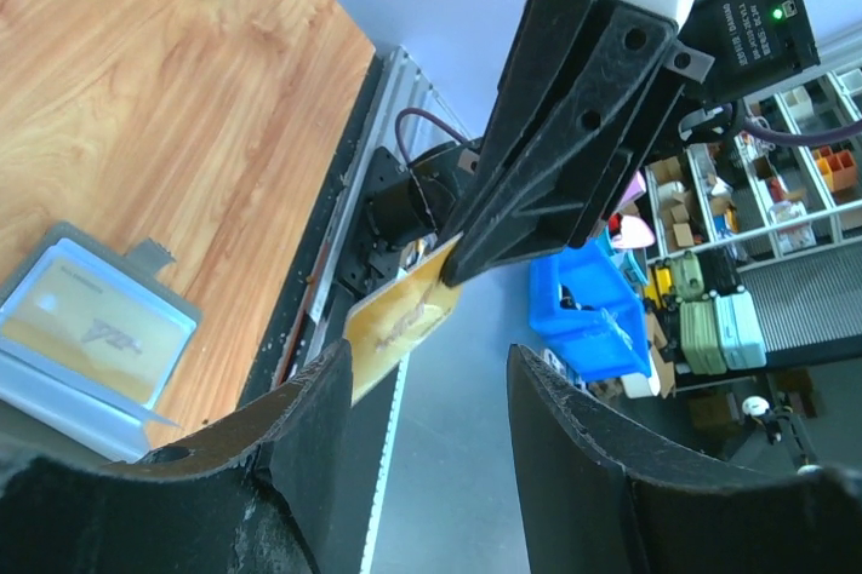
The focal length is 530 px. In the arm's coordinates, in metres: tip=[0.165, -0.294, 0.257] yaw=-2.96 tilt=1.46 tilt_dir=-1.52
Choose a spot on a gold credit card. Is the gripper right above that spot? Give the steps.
Gold credit card: at (397, 316)
Going straight down, the gripper lands at: (85, 457)
Error right in the picture ≈ 0.012 m
Error up in the picture ≈ 0.023 m
Picture right, in the arm's axes = (cos(yaw), sin(yaw)) = (cos(-2.96), sin(-2.96)) = (-0.984, -0.181)
Picture up, in the arm's axes = (-sin(yaw), cos(yaw)) = (0.181, -0.984)
Move = error right * picture right + error up * picture up = 0.012 * (-0.984, -0.181) + 0.023 * (0.181, -0.984) = (-0.008, -0.025) m
New position = tip + move = (0.165, -0.294) + (-0.008, -0.025) = (0.157, -0.319) m
Length of the move = sqrt((-0.008)^2 + (-0.025)^2) = 0.026 m
Lined up (within 0.02 m)? 0.026 >= 0.02, so no
